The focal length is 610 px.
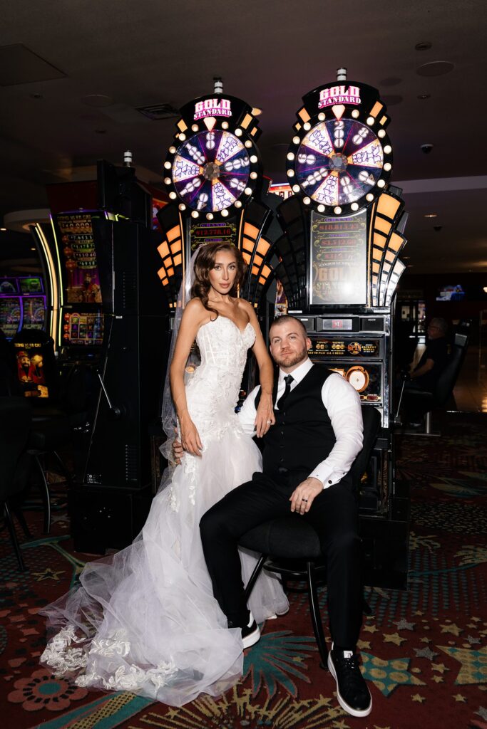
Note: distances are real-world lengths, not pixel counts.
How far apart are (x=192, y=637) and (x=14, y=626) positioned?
31.6 inches

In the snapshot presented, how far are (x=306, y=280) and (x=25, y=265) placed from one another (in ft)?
48.6

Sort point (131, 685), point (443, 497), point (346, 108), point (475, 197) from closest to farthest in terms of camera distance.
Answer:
1. point (131, 685)
2. point (346, 108)
3. point (443, 497)
4. point (475, 197)

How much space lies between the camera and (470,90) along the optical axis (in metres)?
5.28

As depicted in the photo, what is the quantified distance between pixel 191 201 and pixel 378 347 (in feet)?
4.03

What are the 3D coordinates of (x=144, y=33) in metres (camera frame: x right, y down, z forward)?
(-0.70, -2.34, 4.27)

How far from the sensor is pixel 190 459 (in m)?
2.41

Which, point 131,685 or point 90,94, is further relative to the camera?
point 90,94

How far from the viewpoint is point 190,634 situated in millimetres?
2111

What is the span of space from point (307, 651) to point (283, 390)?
0.97m

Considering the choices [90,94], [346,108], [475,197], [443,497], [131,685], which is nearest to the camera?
[131,685]

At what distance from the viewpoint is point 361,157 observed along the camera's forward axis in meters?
2.94

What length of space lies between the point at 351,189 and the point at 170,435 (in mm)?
1495

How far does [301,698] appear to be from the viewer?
194 cm

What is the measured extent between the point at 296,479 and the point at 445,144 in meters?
5.75

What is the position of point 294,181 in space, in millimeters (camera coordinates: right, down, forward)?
(256, -924, 3057)

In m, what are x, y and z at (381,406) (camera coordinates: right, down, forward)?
(0.66, 0.20, 2.90)

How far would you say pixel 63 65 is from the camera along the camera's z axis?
475 centimetres

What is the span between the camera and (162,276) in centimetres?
325

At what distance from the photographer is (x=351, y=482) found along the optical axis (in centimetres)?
222

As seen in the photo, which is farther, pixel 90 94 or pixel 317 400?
pixel 90 94

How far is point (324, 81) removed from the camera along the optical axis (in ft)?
17.0

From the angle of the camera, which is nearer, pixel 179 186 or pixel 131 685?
pixel 131 685
